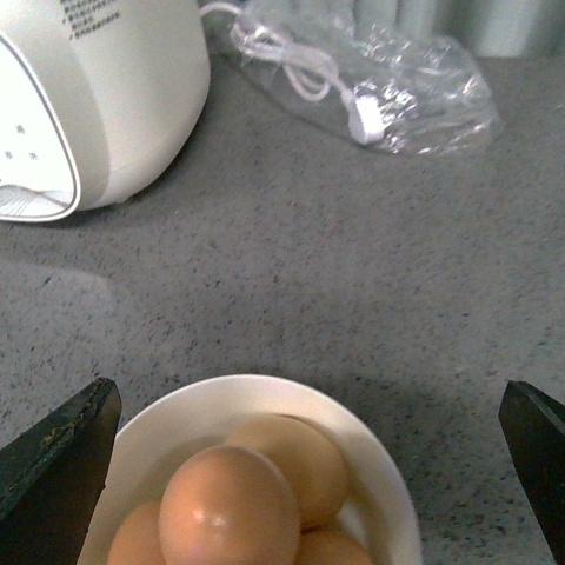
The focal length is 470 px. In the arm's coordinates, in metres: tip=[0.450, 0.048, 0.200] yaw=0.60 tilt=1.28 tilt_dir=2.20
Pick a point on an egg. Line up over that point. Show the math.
Egg: at (228, 512)
Where the gripper would land: (313, 516)
Gap right in the picture ≈ -0.021 m
Gap up in the picture ≈ -0.011 m
Picture right, in the arm's axes = (cos(yaw), sin(yaw)) = (cos(0.60), sin(0.60)) = (0.825, 0.565)
Picture up, in the arm's axes = (-sin(yaw), cos(yaw)) = (-0.565, 0.825)
Move = gap right × picture right + gap up × picture up = -0.021 × (0.825, 0.565) + (-0.011) × (-0.565, 0.825) = (-0.011, -0.021) m
Target = tip + move = (0.450, 0.048) + (-0.011, -0.021) = (0.439, 0.027) m
Distance to move = √((-0.011)² + (-0.021)²) = 0.024 m
Lined up to begin with (within 0.02 m)? 0.024 ≥ 0.02, so no
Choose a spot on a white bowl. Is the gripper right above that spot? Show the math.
White bowl: at (194, 418)
Where the gripper would land: (313, 516)
Gap right in the picture ≈ -0.046 m
Gap up in the picture ≈ 0.040 m
Picture right, in the arm's axes = (cos(yaw), sin(yaw)) = (cos(0.60), sin(0.60)) = (0.825, 0.565)
Picture up, in the arm's axes = (-sin(yaw), cos(yaw)) = (-0.565, 0.825)
Move = gap right × picture right + gap up × picture up = -0.046 × (0.825, 0.565) + 0.040 × (-0.565, 0.825) = (-0.061, 0.007) m
Target = tip + move = (0.450, 0.048) + (-0.061, 0.007) = (0.389, 0.055) m
Distance to move = √((-0.061)² + 0.007²) = 0.061 m
Lined up (within 0.02 m)? 0.061 ≥ 0.02, so no
